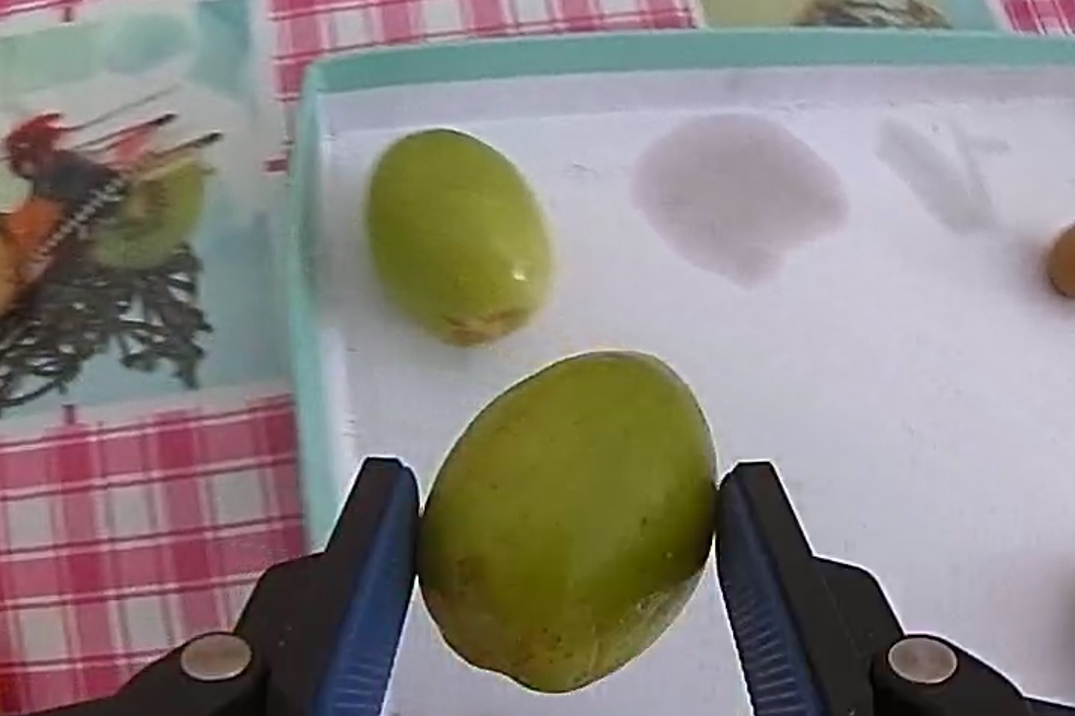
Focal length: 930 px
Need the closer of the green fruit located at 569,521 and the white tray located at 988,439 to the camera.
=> the green fruit
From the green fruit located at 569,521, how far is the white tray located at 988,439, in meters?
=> approx. 0.165 meters
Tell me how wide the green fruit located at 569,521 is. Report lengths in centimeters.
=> approx. 3.5 centimeters
